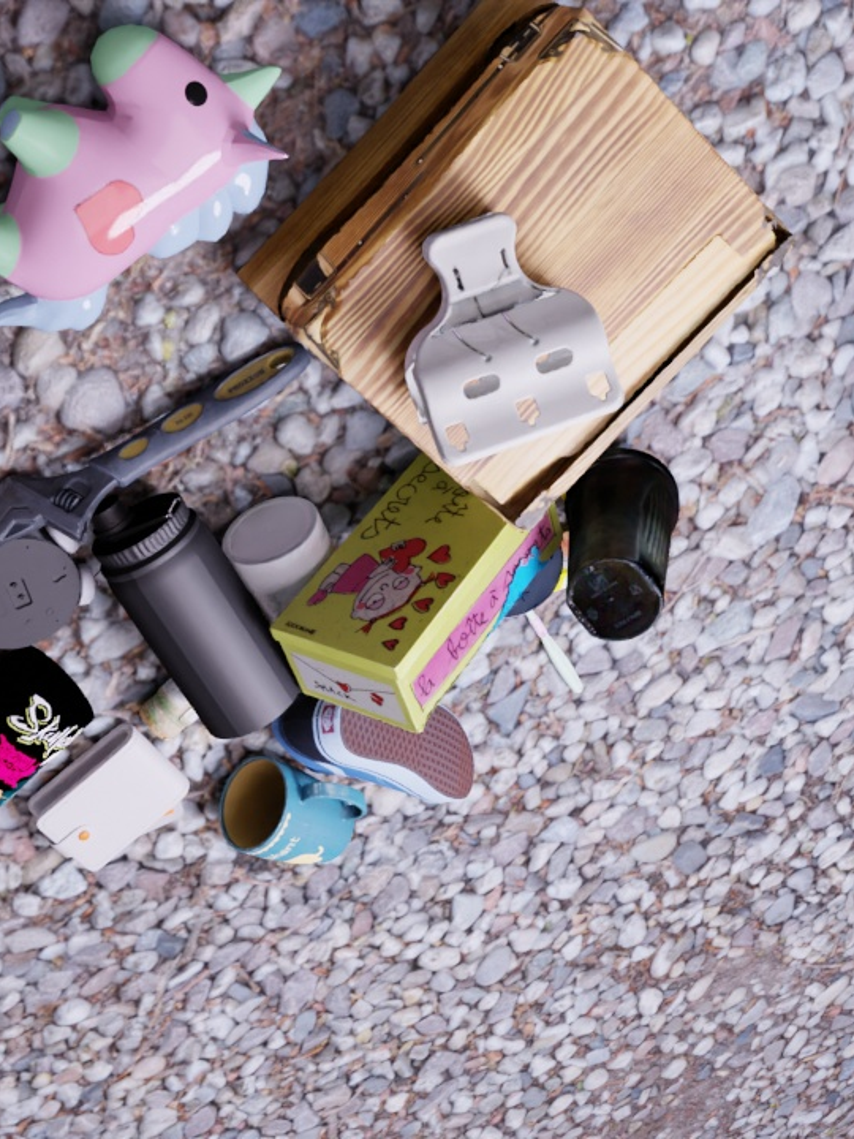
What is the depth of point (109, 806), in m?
1.212
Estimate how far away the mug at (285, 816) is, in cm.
127.2
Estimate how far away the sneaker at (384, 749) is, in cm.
129.5
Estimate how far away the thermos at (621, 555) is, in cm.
116.5
